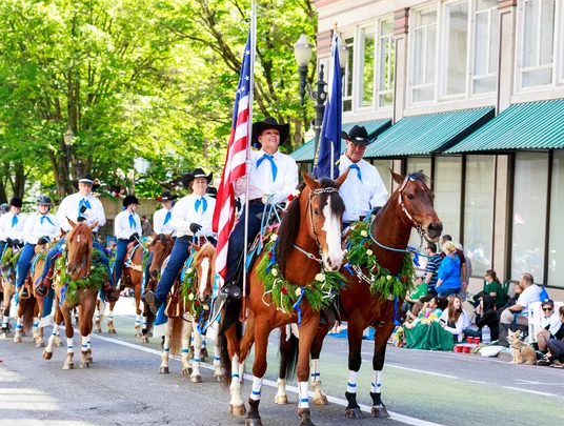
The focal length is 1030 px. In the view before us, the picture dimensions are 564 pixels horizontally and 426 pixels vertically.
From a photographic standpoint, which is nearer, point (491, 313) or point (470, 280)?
point (491, 313)

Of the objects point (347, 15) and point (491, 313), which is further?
point (347, 15)

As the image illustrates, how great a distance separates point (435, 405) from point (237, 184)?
3.48 m

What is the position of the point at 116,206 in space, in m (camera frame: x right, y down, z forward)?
(-8.24, -0.31, 51.38)

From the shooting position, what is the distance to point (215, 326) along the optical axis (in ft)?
39.4

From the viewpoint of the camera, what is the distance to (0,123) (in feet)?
149

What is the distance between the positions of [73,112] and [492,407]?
116 feet

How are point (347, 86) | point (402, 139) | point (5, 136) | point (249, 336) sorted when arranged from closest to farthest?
point (249, 336)
point (402, 139)
point (347, 86)
point (5, 136)

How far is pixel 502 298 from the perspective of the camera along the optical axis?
22.6 meters

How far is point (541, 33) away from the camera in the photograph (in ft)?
86.9

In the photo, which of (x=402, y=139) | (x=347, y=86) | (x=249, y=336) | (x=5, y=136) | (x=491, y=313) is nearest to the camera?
(x=249, y=336)

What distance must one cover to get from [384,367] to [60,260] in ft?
17.2

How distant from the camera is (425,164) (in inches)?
1228

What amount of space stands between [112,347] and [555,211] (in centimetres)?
1259

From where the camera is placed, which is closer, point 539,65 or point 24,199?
point 539,65

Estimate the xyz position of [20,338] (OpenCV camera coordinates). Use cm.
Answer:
(-479, 229, 1889)

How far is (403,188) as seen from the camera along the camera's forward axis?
34.7 feet

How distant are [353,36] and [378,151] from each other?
6.57 meters

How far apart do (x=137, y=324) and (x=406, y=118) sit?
47.6ft

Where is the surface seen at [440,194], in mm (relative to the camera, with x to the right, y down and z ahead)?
(4692, -561, 30614)

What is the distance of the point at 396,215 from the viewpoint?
35.3 feet

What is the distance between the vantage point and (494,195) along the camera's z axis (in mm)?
27832

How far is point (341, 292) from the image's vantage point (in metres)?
10.8
